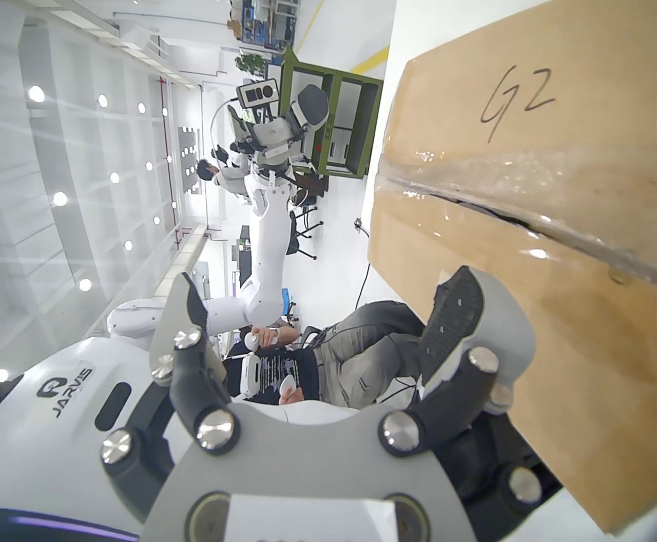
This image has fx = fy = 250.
1. At what distance from the camera does the spot at pixel (375,40) appear (meters)?
1.87
2. The spot at pixel (377,331) is how far from the camera (meters)?
0.94
3. What is the distance between the camera and the spot at pixel (305,367) (meters)?
1.03
4. Which is the more distant of the spot at pixel (179,68) and the spot at pixel (85,39)?
spot at pixel (179,68)
